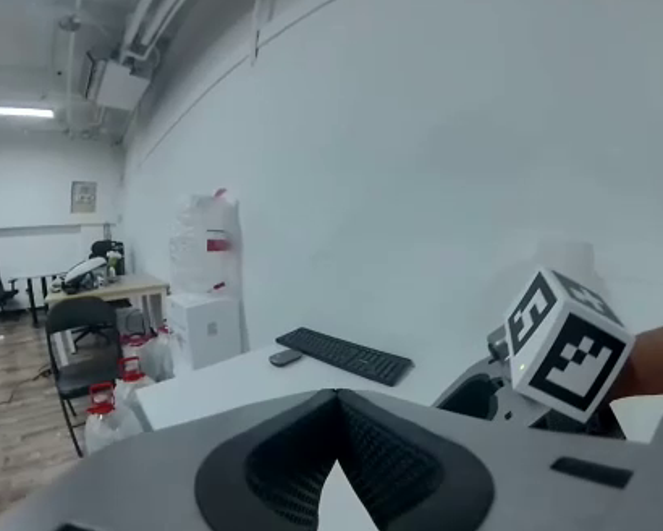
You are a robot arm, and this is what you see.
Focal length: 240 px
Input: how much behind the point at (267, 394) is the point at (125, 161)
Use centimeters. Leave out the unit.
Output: 308.7
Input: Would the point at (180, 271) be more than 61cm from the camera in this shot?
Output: Yes
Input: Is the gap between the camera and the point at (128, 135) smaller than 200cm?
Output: No
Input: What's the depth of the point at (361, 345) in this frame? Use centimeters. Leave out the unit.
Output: 78.2
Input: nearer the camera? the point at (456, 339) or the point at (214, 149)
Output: point at (456, 339)
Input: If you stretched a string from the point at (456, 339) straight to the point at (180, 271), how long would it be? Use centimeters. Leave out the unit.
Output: 117.7
